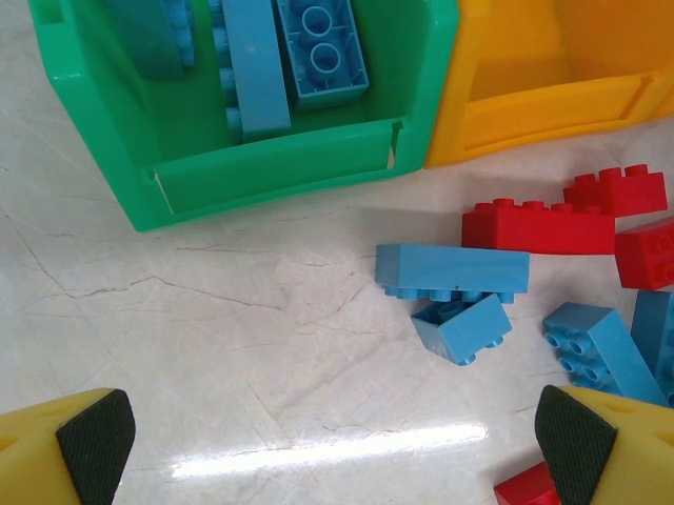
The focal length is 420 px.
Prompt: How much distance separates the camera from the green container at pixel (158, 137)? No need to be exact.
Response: Estimated at 7 inches.

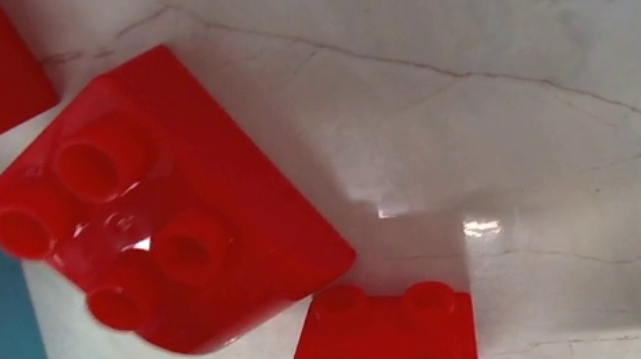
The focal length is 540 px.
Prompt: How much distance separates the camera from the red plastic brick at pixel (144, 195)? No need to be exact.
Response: Estimated at 3 inches.

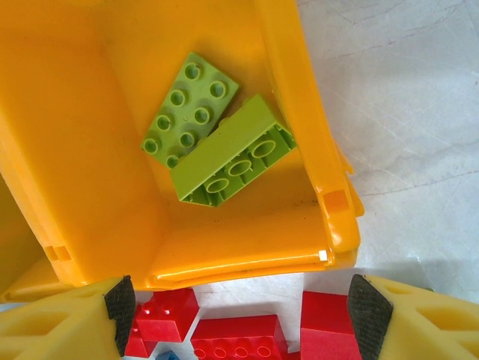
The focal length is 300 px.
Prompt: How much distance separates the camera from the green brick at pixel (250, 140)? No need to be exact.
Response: Estimated at 5 inches.

